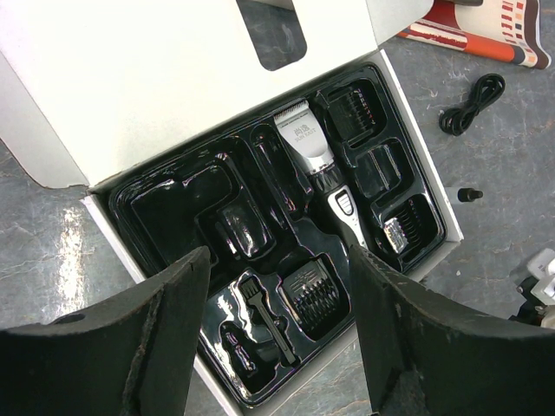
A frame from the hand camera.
Prompt: Estimate depth: the spot at pixel (37, 49).
Response: Approx. 184 mm

Prompt: Nearer to camera: the spot at pixel (205, 101), or the spot at pixel (440, 364)?
Response: The spot at pixel (440, 364)

Prompt: Say the depth of the spot at pixel (384, 398).
Response: Approx. 98 mm

Prompt: Taking depth into account, what's the distance between the spot at pixel (37, 49) and the spot at pixel (321, 205)?
Response: Approx. 217 mm

Prompt: which is deeper the spot at pixel (454, 260) or the spot at pixel (370, 188)
Response: The spot at pixel (454, 260)

Prompt: From the camera, how far is the spot at pixel (321, 205)?
Response: Approx. 292 mm

